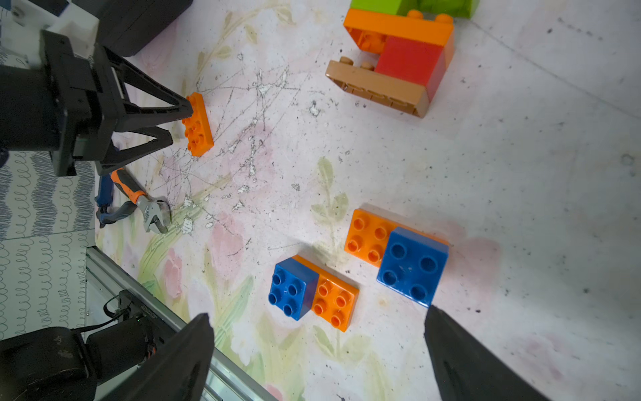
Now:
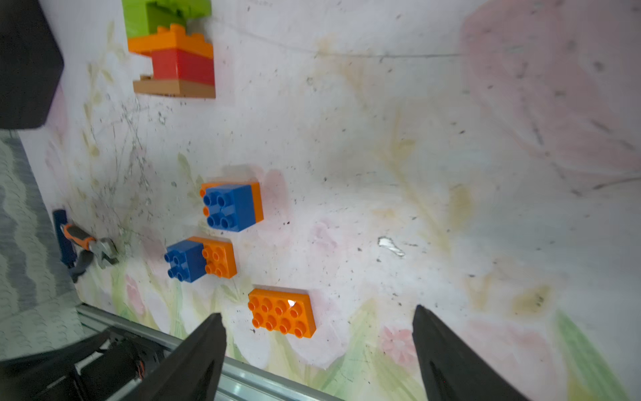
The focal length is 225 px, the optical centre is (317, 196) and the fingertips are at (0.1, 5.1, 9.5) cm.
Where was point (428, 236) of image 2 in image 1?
out of view
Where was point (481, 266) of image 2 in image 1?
out of view
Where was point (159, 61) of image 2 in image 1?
[394, 53]
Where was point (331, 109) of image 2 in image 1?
out of view
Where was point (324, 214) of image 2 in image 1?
[557, 330]
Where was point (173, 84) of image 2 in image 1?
[408, 88]
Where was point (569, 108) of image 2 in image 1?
out of view
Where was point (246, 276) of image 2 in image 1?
[363, 335]
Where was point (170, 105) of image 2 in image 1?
[337, 100]
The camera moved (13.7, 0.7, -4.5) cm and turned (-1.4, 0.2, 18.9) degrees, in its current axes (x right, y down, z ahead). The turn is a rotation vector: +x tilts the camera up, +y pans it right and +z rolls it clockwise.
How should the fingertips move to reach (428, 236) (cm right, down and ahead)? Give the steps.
Match in image 1: out of view, so can't triangulate
Estimated depth ≈ 13.5 cm
Right of the camera ≈ 6.7 cm
Down from the camera ≈ 2.2 cm
From the fingertips = (right, down, depth) − fingertips = (6.7, 2.2, 13.5) − (0.1, 5.1, 9.5) = (6.6, -2.9, 4.0) cm
Between the fingers? no
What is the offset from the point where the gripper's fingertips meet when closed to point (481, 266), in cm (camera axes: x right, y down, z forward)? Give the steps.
Match in image 1: out of view, so can't triangulate
Estimated depth ≈ 12.5 cm
Right of the camera ≈ 9.2 cm
Down from the camera ≈ 3.6 cm
From the fingertips = (right, down, depth) − fingertips = (9.2, 3.6, 12.5) − (0.1, 5.1, 9.5) = (9.1, -1.5, 3.0) cm
Between the fingers? no
